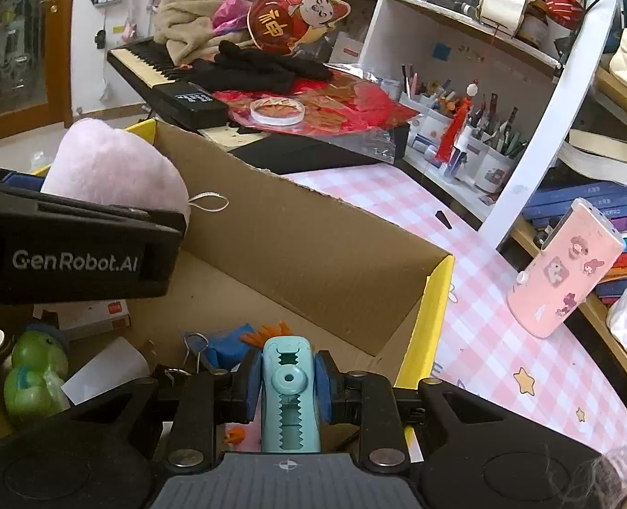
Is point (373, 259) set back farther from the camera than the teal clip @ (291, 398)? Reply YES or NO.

YES

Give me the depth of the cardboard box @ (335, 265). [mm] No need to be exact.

229

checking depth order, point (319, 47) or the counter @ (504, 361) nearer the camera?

counter @ (504, 361)

